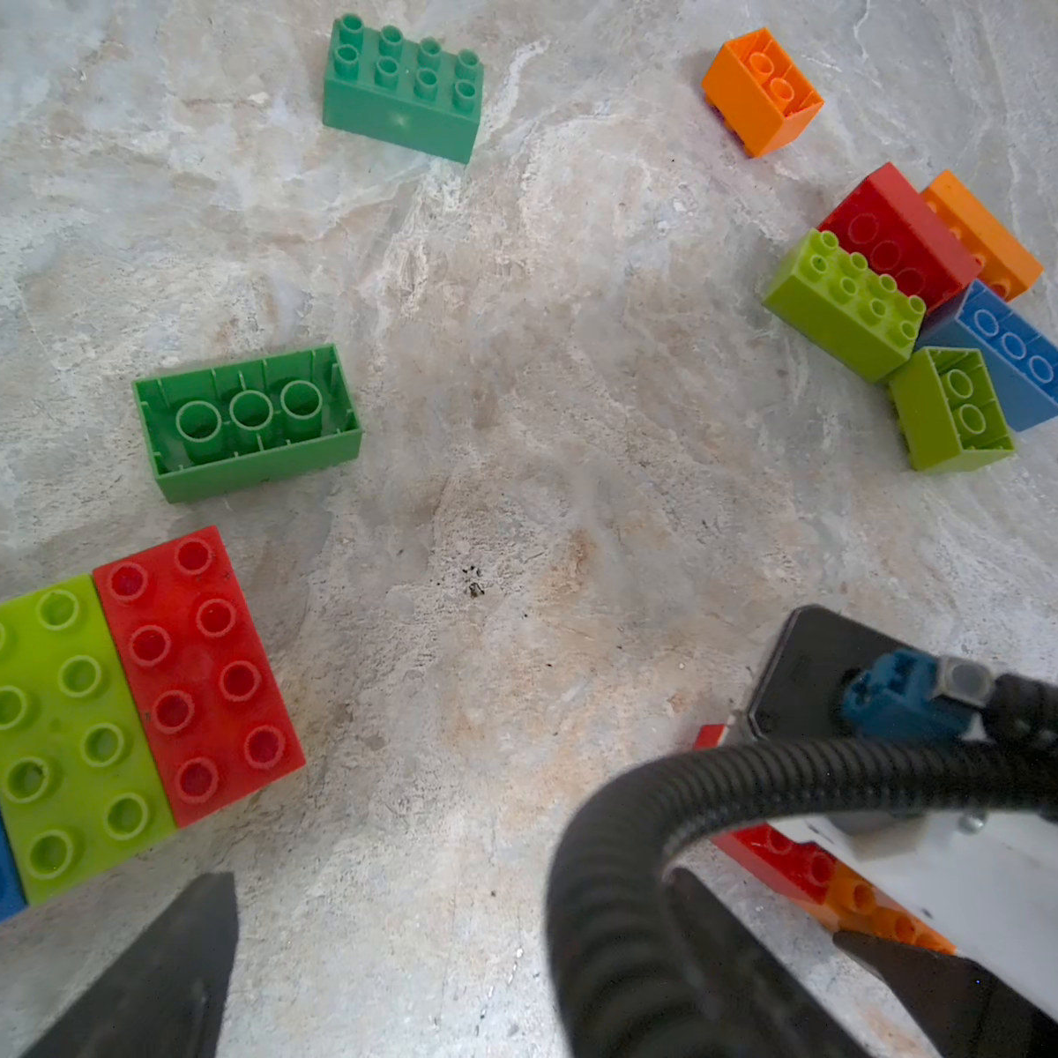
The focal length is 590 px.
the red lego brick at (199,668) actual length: 6.1cm.
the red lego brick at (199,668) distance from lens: 14.4cm.
